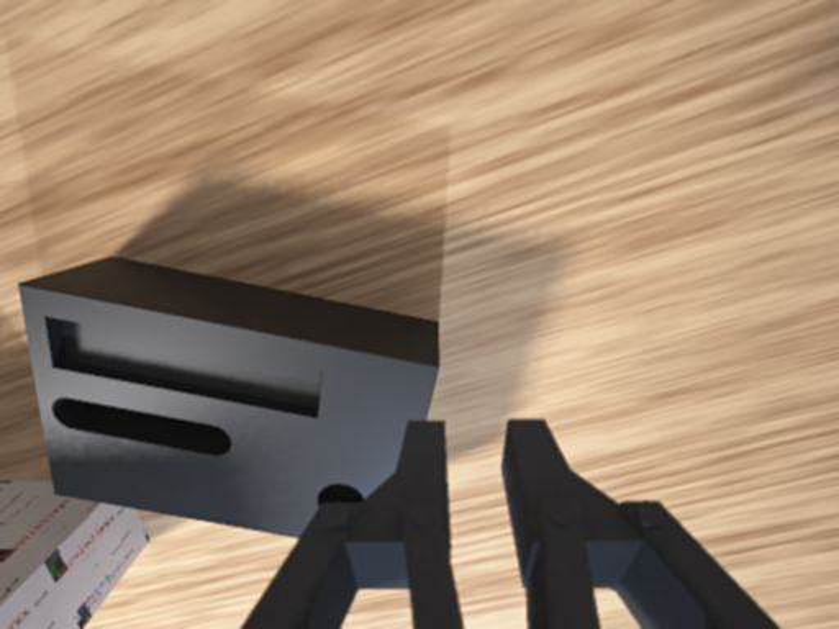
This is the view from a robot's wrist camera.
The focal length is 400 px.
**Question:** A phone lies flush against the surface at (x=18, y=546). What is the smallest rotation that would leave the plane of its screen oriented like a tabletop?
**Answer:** about 90 degrees

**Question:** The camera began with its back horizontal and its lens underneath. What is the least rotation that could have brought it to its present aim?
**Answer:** about 21 degrees

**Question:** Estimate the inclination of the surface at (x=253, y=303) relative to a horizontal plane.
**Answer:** about 90 degrees

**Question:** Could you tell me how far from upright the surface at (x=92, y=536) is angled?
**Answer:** about 0 degrees

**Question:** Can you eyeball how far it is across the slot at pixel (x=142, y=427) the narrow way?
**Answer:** about 17 mm

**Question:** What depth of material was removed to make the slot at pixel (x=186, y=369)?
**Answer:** about 7 mm

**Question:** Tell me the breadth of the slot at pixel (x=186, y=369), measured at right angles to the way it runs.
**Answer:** about 24 mm

